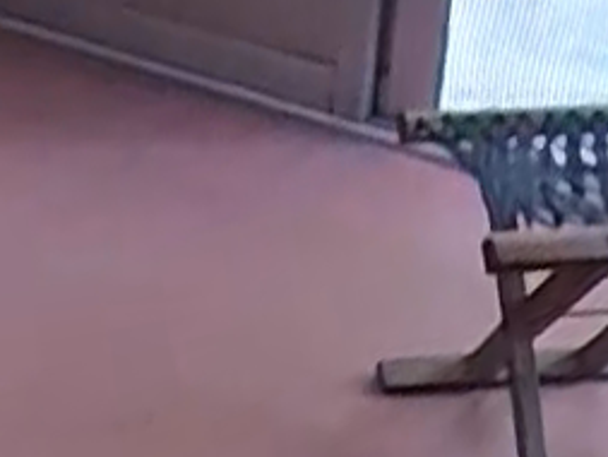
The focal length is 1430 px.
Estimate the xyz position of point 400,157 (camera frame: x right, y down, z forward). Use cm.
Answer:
(11.8, -8.7, 177.3)

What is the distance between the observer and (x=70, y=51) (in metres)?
1.762

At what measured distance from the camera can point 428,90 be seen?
218.0 centimetres

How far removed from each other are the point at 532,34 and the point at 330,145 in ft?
2.147

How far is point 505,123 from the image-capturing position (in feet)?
4.226

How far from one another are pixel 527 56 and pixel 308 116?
635mm

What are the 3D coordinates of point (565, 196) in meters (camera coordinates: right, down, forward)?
(0.209, -0.026, 1.161)

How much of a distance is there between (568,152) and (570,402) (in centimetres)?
26.5

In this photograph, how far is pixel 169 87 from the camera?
1.805 m

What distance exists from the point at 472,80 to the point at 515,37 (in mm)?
115

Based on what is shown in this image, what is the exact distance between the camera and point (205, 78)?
5.913 ft

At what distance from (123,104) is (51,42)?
121mm

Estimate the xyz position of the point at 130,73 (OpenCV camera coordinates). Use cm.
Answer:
(-21.6, -19.4, 178.3)

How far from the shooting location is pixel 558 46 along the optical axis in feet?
7.783

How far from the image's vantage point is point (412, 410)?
134.6 cm

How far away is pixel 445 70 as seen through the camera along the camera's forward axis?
84.46 inches

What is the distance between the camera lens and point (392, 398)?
53.69 inches

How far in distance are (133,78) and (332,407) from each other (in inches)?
24.17
